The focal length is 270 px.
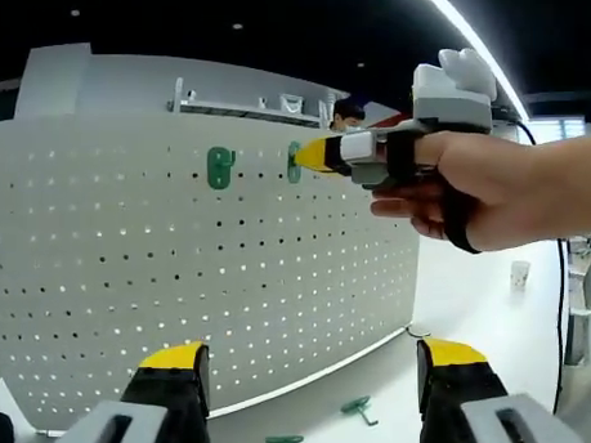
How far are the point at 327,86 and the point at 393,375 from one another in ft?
11.995

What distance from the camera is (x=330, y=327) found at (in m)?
0.389

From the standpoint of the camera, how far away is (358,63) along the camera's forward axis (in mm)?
2876

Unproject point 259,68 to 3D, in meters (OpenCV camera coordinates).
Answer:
(-0.443, -1.784, 2.826)

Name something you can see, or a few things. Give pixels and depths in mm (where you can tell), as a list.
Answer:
- white pegboard [191,278]: 270 mm
- green hook [292,168]

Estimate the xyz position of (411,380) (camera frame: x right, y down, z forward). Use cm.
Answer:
(17.8, 25.2, 34.7)

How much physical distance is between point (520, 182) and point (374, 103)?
14.718 feet

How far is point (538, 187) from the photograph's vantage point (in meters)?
0.112

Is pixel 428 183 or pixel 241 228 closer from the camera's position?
pixel 428 183

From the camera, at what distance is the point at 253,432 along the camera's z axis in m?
0.264

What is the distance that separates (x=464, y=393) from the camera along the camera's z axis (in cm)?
5.9

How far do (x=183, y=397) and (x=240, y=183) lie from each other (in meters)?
0.248

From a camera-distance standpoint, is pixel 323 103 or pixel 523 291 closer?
pixel 523 291

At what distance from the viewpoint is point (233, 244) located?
0.295 meters

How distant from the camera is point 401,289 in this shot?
49.0cm

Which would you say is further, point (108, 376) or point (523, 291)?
point (523, 291)

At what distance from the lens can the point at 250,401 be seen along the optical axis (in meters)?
0.317

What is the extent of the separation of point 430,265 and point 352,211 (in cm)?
77.1
